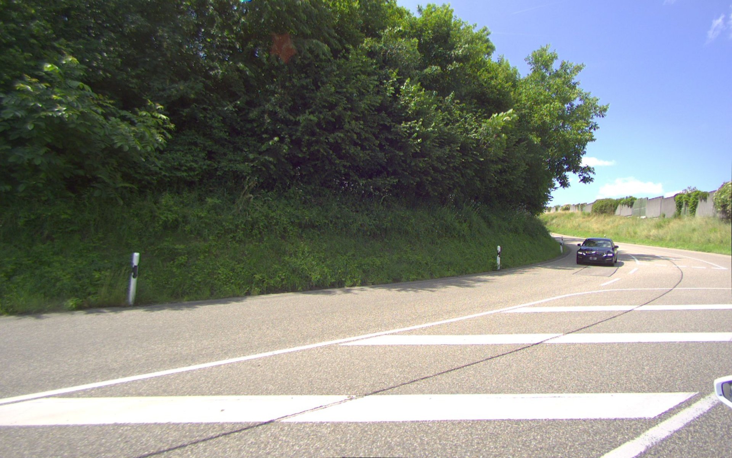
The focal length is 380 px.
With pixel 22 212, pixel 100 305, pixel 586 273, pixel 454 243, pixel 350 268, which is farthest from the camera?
pixel 454 243

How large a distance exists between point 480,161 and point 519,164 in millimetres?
5194

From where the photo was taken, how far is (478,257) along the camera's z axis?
1743 cm

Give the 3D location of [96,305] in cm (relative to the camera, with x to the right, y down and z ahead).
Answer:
(-543, 141, 748)

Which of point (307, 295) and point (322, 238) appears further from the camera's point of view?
point (322, 238)

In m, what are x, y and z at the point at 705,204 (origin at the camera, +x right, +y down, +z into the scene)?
(44.43, -3.53, 49.49)

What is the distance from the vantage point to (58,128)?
8734mm

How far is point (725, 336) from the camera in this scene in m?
5.60

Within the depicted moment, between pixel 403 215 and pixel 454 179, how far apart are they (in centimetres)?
521

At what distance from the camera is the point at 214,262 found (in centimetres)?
983

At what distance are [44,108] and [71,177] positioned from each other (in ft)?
8.27

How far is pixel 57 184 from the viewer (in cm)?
885

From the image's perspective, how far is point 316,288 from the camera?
1017 centimetres

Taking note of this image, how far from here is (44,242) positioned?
8186 mm

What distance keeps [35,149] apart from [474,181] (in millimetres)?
17272

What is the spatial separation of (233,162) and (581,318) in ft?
33.0

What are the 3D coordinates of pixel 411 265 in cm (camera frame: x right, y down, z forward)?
(157, 120, 1398)

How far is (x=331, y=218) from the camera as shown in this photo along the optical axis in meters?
13.2

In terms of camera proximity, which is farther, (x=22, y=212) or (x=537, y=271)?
(x=537, y=271)

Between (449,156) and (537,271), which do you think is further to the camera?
(449,156)

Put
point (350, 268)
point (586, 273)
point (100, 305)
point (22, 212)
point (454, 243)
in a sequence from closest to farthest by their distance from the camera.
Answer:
point (100, 305) < point (22, 212) < point (350, 268) < point (586, 273) < point (454, 243)

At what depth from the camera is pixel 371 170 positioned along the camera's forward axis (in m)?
17.1

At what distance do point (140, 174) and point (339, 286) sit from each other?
610 centimetres
